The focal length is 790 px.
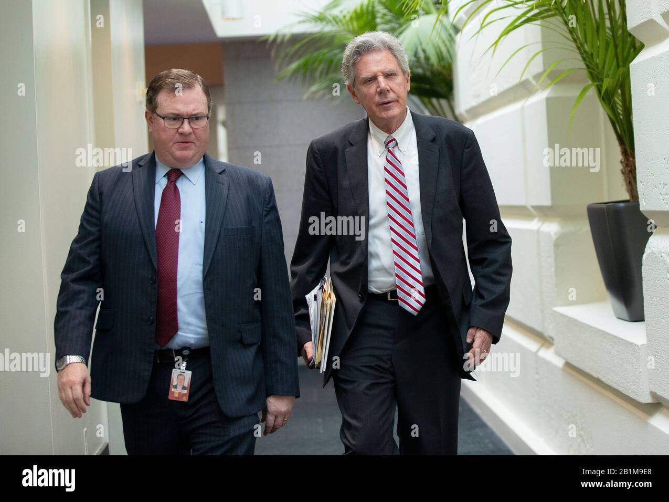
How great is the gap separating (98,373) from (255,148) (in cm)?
678

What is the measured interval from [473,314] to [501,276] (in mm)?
157

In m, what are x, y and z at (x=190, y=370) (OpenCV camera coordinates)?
(-0.42, 0.35, 2.31)

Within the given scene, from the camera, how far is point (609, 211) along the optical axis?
10.3ft

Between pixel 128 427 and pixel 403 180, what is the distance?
117 cm

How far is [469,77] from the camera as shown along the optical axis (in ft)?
17.9

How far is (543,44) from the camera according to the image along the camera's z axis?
3.77 m

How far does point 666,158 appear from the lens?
264cm

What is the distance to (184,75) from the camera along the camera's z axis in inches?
93.9

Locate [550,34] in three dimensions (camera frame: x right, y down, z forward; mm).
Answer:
(1036, -1040, 3778)

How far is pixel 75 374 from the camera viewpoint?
2.19 meters

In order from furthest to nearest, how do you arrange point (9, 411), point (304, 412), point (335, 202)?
point (304, 412) → point (9, 411) → point (335, 202)

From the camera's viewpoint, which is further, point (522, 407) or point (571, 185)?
point (522, 407)

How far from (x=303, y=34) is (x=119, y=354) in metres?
6.64

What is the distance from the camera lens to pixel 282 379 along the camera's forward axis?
7.95ft

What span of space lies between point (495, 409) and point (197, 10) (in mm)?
4343

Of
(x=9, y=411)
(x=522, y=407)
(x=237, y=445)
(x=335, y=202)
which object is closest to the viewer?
(x=237, y=445)

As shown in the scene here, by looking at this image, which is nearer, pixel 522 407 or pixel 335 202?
pixel 335 202

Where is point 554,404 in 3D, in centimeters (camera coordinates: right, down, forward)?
(111, 78, 398)

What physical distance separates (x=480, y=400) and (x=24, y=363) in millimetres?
3178

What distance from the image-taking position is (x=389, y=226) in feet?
8.55

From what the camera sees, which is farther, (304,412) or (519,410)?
(304,412)

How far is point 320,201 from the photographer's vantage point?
2.79 meters
